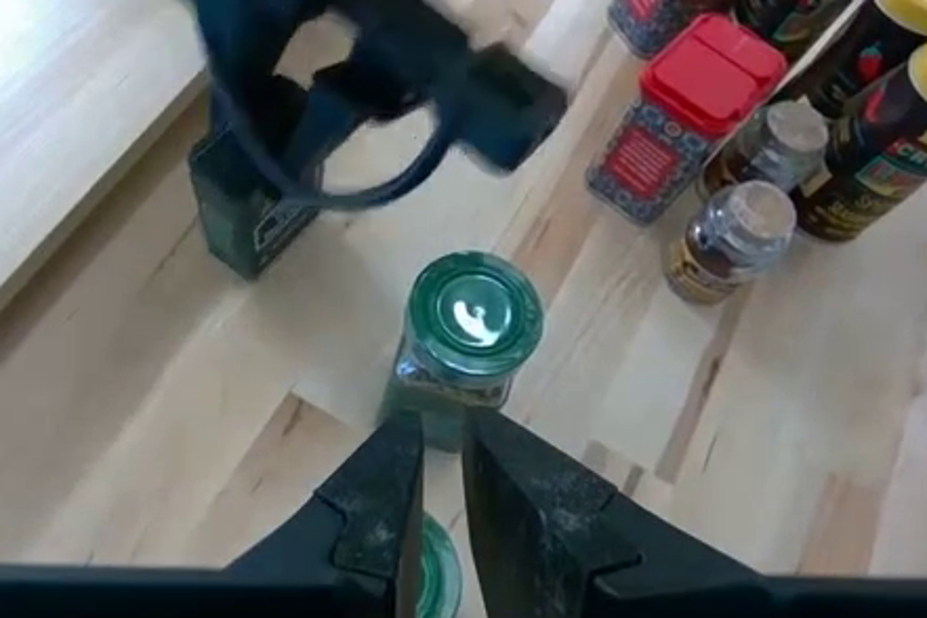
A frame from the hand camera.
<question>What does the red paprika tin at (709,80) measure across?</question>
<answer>0.043 meters</answer>
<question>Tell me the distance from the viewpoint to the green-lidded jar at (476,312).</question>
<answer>0.221 meters</answer>
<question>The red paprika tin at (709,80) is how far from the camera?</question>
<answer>0.304 meters</answer>
